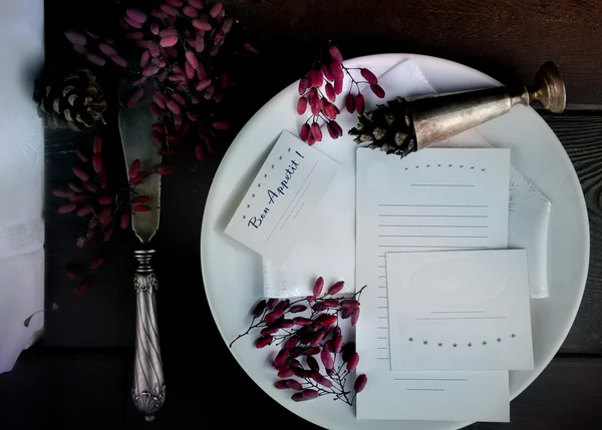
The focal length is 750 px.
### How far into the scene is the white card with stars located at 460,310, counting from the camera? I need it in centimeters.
About 53.9 cm.

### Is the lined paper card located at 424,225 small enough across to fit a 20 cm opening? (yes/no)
Yes.

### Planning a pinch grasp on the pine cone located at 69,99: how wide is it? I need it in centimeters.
Best guess: 4.2 cm.

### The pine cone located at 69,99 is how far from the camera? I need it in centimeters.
51.6 cm.

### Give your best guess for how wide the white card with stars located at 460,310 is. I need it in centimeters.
10.2 cm wide.

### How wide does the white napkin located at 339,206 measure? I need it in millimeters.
roughly 199 mm

